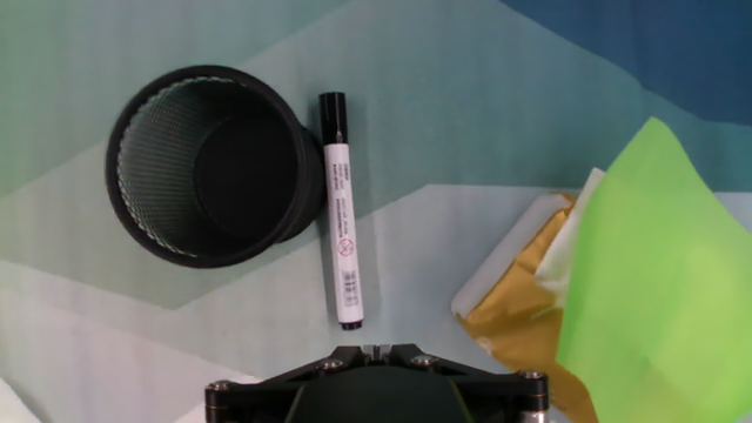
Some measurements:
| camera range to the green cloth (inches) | 10.3 |
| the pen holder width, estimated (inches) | 3.5 |
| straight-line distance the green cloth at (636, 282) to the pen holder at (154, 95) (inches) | 9.6 |
